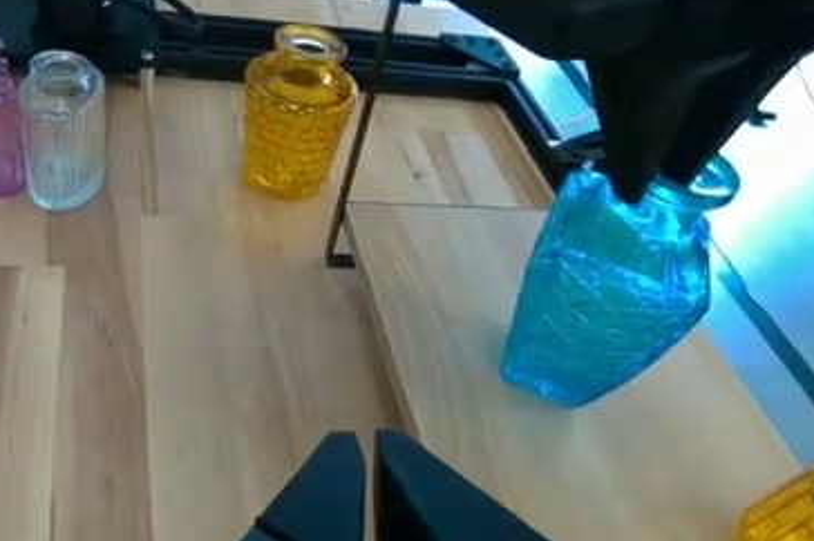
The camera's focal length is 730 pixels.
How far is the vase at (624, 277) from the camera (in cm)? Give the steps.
Real size ≈ 7.3 cm
Opposite edges: (530, 250), (711, 302)
Apparent size = sqrt((711 - 530)^2 + (302 - 250)^2) = 188 px
Depth = focal length * real size / apparent size = 730 * 7.3 / 188 = 28.3 cm
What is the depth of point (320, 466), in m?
0.090
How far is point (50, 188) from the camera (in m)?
0.446
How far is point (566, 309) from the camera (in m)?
0.310
